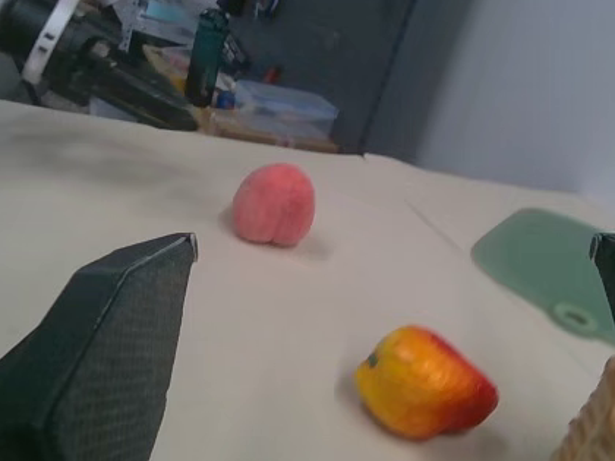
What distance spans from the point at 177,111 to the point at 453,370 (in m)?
0.272

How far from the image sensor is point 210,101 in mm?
1327

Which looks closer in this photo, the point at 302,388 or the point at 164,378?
the point at 164,378

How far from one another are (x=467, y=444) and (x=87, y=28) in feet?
1.180

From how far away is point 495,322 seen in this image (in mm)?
445

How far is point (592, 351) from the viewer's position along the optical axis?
44.0cm

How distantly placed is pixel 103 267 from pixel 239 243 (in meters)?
0.361

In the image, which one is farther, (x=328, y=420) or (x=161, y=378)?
(x=328, y=420)

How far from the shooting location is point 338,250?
481mm

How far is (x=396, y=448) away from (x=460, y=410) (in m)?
0.040

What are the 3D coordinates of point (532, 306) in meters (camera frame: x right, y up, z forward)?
(0.191, -0.065, 0.487)

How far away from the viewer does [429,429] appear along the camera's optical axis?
0.923ft

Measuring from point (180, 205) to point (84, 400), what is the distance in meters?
0.400

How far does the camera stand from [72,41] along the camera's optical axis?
39.1 centimetres

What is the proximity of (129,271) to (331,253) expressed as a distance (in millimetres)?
398

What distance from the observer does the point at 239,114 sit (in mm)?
1214

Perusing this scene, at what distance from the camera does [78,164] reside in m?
0.462

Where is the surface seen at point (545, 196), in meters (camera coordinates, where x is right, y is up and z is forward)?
(0.332, 0.047, 0.794)

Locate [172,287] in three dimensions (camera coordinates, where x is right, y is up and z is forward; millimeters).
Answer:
(-21, -9, 92)

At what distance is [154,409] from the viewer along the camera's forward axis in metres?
0.082
